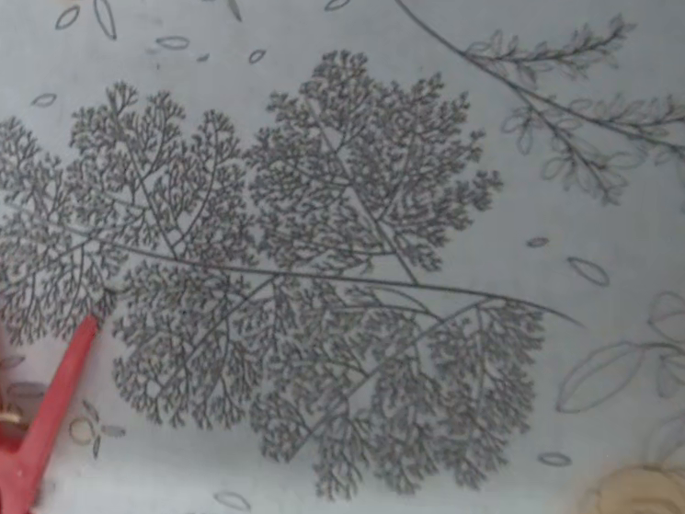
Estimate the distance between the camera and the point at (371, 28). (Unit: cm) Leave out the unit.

14.9

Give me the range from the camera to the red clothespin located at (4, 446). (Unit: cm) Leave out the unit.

11.8

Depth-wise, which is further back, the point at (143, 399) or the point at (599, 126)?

point at (599, 126)

